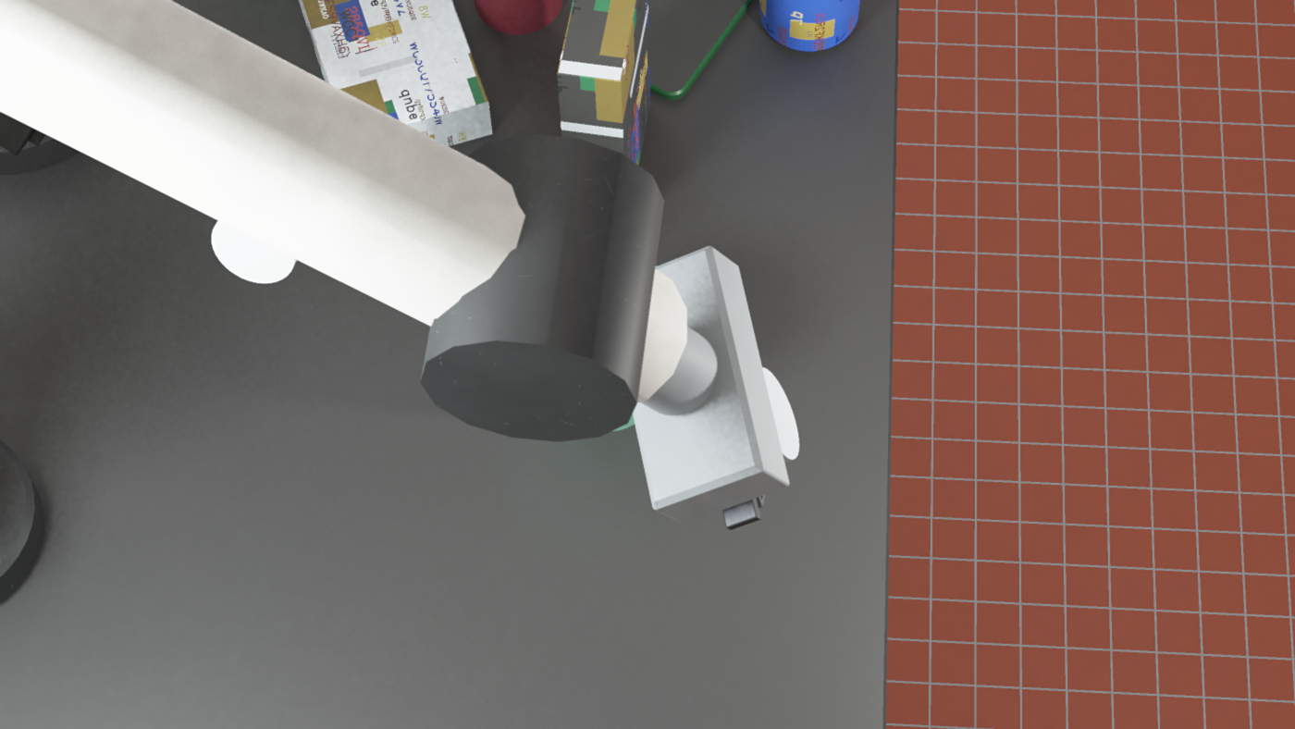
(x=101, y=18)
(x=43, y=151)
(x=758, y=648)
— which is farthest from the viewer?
(x=43, y=151)

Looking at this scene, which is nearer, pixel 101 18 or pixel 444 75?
pixel 101 18

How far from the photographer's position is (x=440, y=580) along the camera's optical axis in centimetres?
156.2

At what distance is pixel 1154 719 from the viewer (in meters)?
2.45

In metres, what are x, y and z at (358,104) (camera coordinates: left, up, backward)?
(0.118, 0.107, -1.072)

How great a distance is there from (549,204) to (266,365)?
1.905 feet

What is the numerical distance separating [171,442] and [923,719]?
104.9 centimetres

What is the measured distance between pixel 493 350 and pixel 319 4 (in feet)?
2.29

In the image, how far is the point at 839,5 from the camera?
5.542 ft

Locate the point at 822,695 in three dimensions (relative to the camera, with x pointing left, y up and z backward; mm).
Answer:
(-102, -193, -1526)

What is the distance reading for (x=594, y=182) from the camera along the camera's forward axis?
3.601 feet

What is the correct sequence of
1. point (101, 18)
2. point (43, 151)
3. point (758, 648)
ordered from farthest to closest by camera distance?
1. point (43, 151)
2. point (758, 648)
3. point (101, 18)

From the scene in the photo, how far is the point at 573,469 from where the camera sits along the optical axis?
62.79 inches

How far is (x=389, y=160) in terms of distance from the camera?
3.484ft

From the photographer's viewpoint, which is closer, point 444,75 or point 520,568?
point 520,568

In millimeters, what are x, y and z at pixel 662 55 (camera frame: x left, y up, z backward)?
(-10, 204, -1724)

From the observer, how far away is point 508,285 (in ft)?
3.51

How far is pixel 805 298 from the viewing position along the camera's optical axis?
164.8 centimetres

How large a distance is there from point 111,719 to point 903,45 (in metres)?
1.51

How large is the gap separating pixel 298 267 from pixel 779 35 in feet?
1.15

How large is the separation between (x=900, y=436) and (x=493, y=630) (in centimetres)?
110.0

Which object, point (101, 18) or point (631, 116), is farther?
point (631, 116)

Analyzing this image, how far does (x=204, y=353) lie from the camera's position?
5.363 feet
